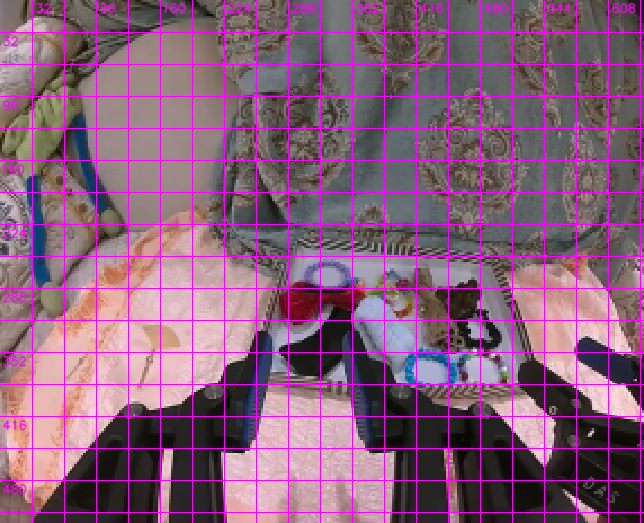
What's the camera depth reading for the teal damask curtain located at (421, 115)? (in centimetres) 39.2
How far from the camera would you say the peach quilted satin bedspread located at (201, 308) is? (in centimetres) 36.6
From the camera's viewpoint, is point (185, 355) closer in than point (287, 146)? yes
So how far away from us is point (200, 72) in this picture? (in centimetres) 41.0
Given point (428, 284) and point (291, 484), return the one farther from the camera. point (428, 284)
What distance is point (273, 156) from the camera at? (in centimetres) 40.9
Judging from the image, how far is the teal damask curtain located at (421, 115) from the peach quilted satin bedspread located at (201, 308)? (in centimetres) 46.1
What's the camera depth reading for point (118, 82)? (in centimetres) 41.6
